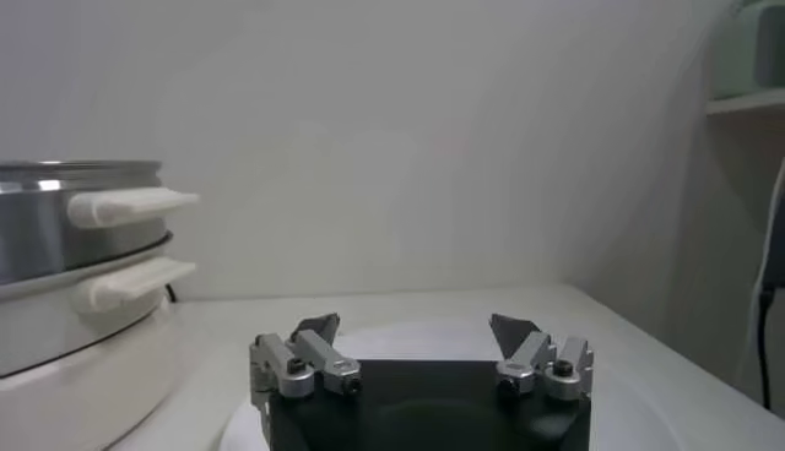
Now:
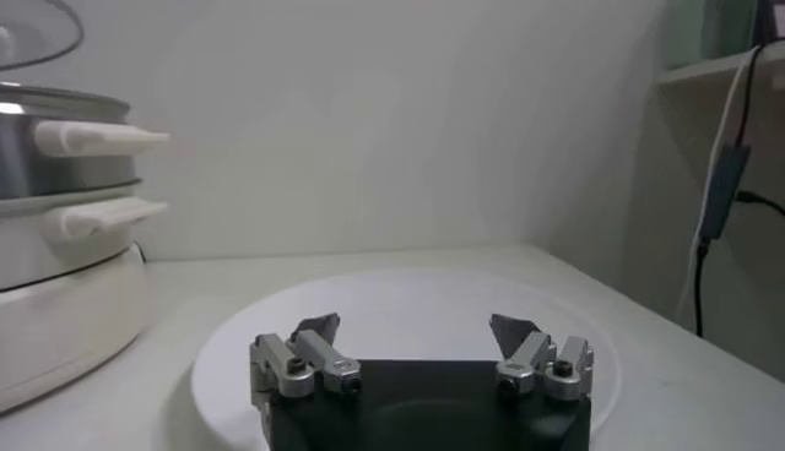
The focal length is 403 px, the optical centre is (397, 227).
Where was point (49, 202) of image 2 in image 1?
[80, 274]
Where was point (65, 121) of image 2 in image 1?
[98, 193]
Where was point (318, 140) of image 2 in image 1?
[348, 180]
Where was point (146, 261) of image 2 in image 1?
[177, 302]
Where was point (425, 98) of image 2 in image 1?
[456, 136]
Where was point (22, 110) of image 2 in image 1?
[60, 186]
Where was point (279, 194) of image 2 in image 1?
[308, 234]
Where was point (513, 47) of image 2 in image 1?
[548, 82]
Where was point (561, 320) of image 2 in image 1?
[610, 393]
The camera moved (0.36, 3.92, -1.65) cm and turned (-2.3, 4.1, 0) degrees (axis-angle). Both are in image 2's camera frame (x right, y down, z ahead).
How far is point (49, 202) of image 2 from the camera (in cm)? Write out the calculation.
In image 1: (80, 274)
Lens distortion: small
Corrected for the turn = (80, 274) rotated by (2.3, -4.1, 0) degrees = (32, 260)
Shift in y = 260 − 202 = 58 px
Pixels from centre = 260 − 227 = 33 px
Depth = (focal length × move down − pixels from centre × move ahead) ÷ shift = (403 × 3.92 − 33 × (-1.65)) ÷ 58 = (1579.76 − (-54.45)) ÷ 58 = 1634.21 ÷ 58 = 28.2 cm
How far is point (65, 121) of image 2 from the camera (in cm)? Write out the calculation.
In image 1: (98, 193)
Lens distortion: small
Corrected for the turn = (98, 193) rotated by (2.3, -4.1, 0) degrees = (49, 174)
Shift in y = 174 − 121 = 53 px
Pixels from centre = 174 − 227 = -53 px
Depth = (focal length × move down − pixels from centre × move ahead) ÷ shift = (403 × 3.92 − (-53) × (-1.65)) ÷ 53 = (1579.76 − 87.45) ÷ 53 = 1492.31 ÷ 53 = 28.2 cm
